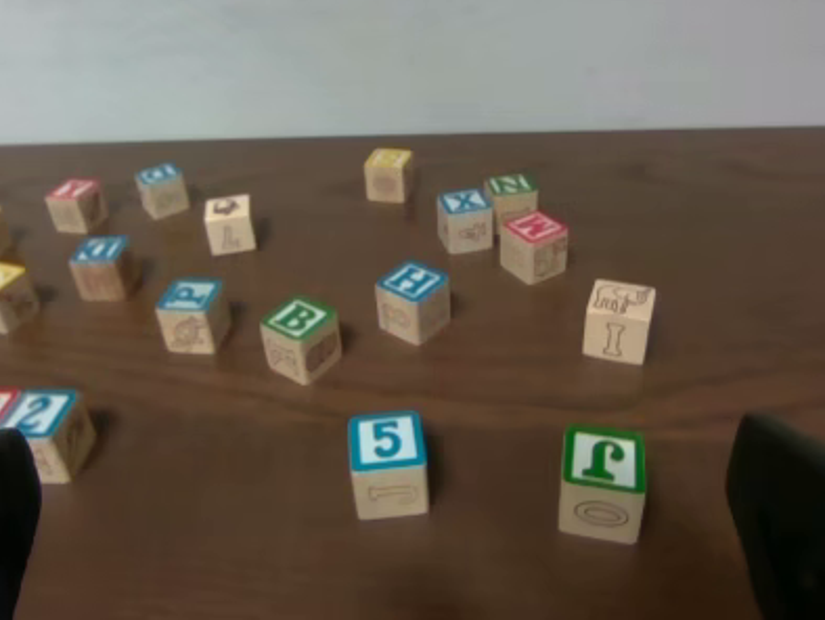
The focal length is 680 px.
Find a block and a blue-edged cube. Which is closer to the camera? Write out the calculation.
Block: pixel (601, 495), depth ≈ 25.2 cm
Blue-edged cube: pixel (193, 304), depth ≈ 37.2 cm
Compare the depths: 25.2 < 37.2
Answer: block
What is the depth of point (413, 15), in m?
0.571
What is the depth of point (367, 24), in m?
0.581
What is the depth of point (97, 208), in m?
0.524
